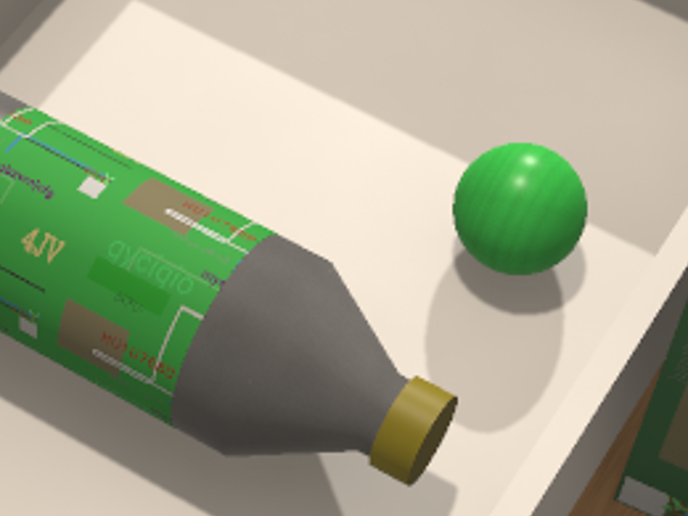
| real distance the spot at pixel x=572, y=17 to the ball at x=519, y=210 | 12.5 centimetres |
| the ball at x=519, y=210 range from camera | 71.2 centimetres |
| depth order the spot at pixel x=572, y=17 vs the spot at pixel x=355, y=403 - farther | The spot at pixel x=572, y=17 |
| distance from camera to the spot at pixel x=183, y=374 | 65.3 centimetres |
